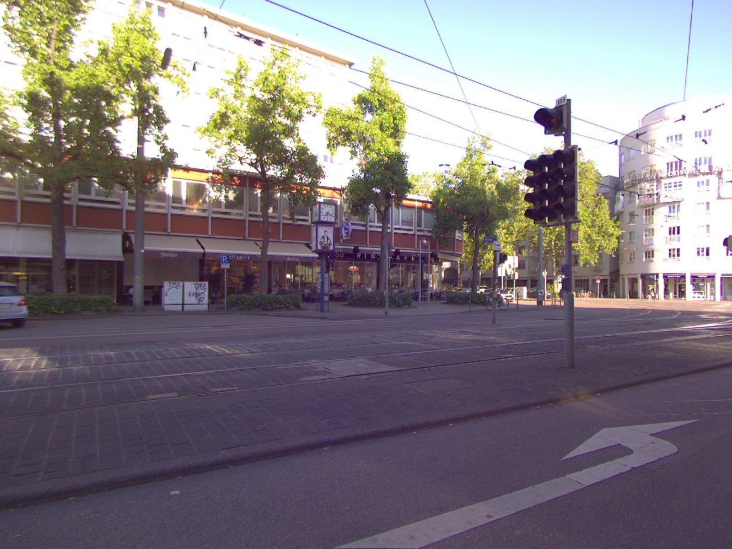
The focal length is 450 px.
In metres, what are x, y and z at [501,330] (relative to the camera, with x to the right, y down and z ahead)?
(4.00, 1.57, 13.17)

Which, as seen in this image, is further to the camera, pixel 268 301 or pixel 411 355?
pixel 268 301

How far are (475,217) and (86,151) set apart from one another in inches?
980

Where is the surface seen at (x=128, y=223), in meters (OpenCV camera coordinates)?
(-13.05, -2.69, 25.11)

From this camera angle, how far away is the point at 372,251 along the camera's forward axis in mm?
35873

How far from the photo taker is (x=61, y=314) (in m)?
18.2

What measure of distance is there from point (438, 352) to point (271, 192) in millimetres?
23284

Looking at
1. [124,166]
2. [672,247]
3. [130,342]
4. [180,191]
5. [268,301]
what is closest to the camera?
[130,342]

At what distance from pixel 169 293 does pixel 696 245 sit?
62.5 m

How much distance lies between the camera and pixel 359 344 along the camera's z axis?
9.72m

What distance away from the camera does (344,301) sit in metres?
28.8

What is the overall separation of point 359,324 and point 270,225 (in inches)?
633

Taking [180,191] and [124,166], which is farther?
[180,191]

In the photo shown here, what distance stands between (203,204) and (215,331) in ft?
53.4

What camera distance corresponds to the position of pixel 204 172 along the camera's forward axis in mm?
27203

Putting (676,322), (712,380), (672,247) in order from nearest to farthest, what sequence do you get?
(712,380), (676,322), (672,247)

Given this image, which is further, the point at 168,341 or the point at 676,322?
the point at 676,322

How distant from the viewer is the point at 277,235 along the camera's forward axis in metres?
29.7

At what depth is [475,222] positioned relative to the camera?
3340 centimetres

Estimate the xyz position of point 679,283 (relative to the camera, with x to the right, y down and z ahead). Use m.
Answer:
(42.64, 1.23, 60.25)

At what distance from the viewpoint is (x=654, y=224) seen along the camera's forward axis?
197 feet

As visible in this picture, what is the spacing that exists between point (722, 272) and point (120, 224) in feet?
227

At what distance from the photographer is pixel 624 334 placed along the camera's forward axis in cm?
1197
